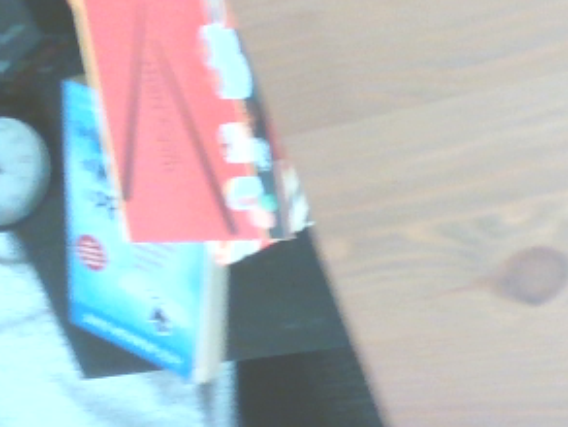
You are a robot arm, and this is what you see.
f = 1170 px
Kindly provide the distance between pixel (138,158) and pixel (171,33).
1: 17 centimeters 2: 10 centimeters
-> 2
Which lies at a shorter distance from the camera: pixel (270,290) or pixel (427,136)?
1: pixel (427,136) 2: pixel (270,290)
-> 1
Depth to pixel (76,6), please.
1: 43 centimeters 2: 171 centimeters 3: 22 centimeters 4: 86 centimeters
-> 4
